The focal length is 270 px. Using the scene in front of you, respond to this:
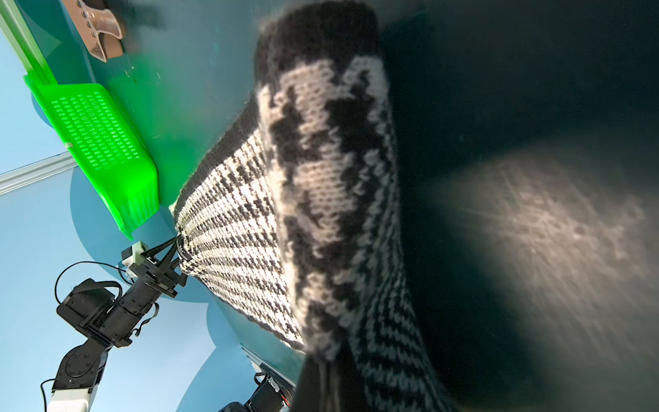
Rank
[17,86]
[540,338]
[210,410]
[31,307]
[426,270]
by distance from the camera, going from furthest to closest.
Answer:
1. [210,410]
2. [31,307]
3. [17,86]
4. [426,270]
5. [540,338]

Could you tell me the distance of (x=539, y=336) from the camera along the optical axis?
11.1 centimetres

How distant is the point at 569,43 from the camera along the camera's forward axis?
6.8 cm

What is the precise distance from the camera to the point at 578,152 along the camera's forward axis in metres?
0.076

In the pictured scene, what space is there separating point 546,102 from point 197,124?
0.867 feet

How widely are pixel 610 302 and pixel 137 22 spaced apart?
0.365 metres

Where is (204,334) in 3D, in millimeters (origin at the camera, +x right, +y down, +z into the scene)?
(-402, 382, 872)

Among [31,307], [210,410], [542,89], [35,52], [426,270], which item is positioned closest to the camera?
[542,89]

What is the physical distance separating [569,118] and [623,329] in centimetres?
6.6

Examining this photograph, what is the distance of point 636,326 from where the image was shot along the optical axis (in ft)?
0.284

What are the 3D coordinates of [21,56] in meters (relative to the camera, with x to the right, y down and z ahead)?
(-0.478, -0.216, 0.400)

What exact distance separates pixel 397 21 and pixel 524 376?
0.482 feet

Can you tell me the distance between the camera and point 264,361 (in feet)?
2.289

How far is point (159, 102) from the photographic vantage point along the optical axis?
0.307 m

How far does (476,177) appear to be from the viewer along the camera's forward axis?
9.9cm

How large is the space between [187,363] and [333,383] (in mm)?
971

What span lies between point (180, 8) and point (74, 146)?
15.43 inches

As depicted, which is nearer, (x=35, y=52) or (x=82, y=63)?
(x=35, y=52)

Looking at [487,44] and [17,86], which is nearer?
[487,44]

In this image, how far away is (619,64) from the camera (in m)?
0.064

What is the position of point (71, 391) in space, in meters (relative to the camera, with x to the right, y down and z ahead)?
(-0.445, 0.296, 0.463)

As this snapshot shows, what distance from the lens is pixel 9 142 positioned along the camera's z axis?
1.982 feet

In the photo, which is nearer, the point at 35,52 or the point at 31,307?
the point at 35,52
